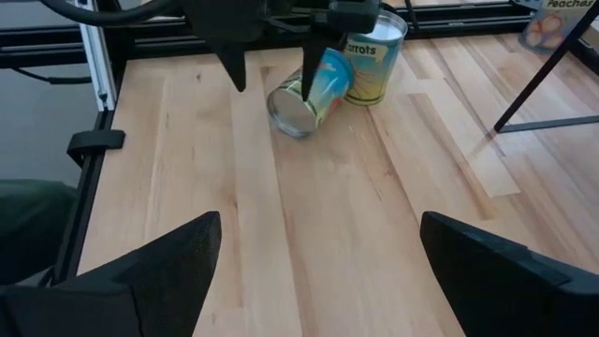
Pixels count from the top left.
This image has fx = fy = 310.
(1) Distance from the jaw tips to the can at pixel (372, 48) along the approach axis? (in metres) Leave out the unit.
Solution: 0.278
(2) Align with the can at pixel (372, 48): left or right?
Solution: right
